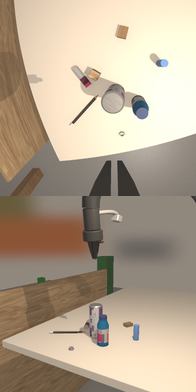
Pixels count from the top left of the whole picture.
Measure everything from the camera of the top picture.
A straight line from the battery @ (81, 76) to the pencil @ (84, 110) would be 111 mm long.
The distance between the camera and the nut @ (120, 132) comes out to 467 mm.
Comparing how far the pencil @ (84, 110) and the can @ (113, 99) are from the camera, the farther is the pencil.
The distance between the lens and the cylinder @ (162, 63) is 348 mm.
